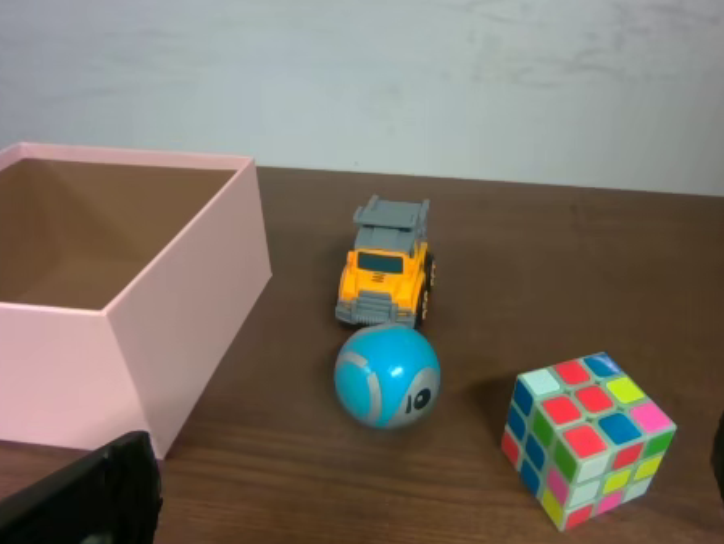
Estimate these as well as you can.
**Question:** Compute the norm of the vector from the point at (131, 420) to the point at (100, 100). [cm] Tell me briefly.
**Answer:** 48.4 cm or so.

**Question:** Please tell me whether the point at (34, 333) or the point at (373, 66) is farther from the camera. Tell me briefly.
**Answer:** Looks like the point at (373, 66).

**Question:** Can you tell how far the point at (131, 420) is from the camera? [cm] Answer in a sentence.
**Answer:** It's about 27.7 cm away.

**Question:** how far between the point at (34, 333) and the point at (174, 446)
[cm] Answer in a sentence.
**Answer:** It comes to 9.7 cm.

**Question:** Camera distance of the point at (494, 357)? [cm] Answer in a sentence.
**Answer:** The camera is 35.5 cm from the point at (494, 357).

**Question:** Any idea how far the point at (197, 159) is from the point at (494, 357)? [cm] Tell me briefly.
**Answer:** Roughly 25.7 cm.

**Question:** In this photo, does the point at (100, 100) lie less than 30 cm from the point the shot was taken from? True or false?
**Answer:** False.

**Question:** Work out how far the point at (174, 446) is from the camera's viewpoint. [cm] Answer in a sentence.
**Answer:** The point at (174, 446) sits about 30.3 cm away.

